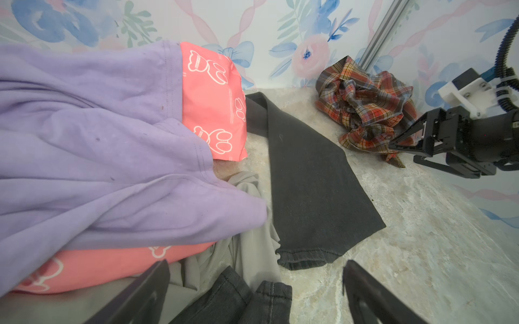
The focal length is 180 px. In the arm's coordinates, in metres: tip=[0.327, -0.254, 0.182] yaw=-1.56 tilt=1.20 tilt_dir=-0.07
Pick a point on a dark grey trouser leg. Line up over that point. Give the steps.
Dark grey trouser leg: pixel (314, 179)
Going straight down, the gripper lands at: (228, 308)
Offset right in the picture ≈ 0.151 m
Offset up in the picture ≈ 0.193 m
Picture right, in the arm's axes = (cos(yaw), sin(yaw)) = (cos(-1.56), sin(-1.56)) = (0.011, -1.000)
Picture up, in the arm's axes = (-sin(yaw), cos(yaw)) = (1.000, 0.011)
Move = offset right * picture right + offset up * picture up = 0.151 * (0.011, -1.000) + 0.193 * (1.000, 0.011) = (0.195, -0.149) m
Goal = tip + move = (0.327, -0.254) + (0.195, -0.149) = (0.522, -0.403) m
Length of the move = sqrt(0.195^2 + (-0.149)^2) = 0.245 m
Already lined up (within 0.02 m)? 0.245 >= 0.02, so no
